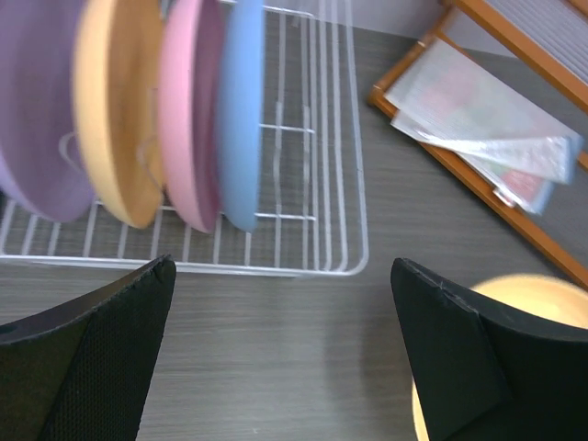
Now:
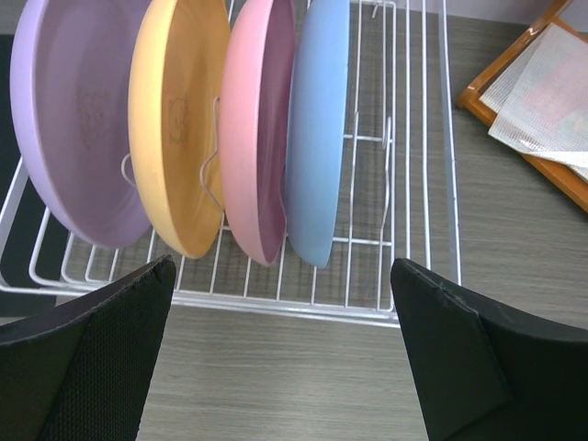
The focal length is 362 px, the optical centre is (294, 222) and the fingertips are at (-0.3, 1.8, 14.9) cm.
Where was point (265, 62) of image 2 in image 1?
[198, 61]
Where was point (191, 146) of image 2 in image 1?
[130, 128]
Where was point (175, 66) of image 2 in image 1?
[115, 57]
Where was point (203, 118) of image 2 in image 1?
[140, 106]
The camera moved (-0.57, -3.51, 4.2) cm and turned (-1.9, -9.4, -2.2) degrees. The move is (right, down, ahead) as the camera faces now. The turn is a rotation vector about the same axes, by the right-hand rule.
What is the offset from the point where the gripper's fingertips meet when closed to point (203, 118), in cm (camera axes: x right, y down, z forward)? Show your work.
Same point in image 1: (140, 106)
Lens distortion: small
With the camera's turn undone = (140, 106) rotated by (1.9, 9.4, 2.2) degrees = (209, 95)
Parallax in y = 95 - 118 = -23 px
Pixels from centre = 95 - 222 = -127 px
Depth = (focal length × move down - pixels from centre × move ahead) / parallax = (362 × (-3.51) - (-127) × 4.2) / (-23) = (-1270.62 - (-533.4)) / (-23) = -737.22 / (-23) = 32.1 cm
Right of the camera = (x - centre x) × depth / focal length = (203 - 294) × 32.1 / 362 = -8.1 cm
Down from the camera = (y - centre y) × depth / focal length = (118 - 222) × 32.1 / 362 = -9.2 cm
From the fingertips = (right, down, depth) - fingertips = (-8.1, -9.2, 32.1) - (-0.3, 1.8, 14.9) = (-7.8, -11.0, 17.2) cm
Between the fingers? no
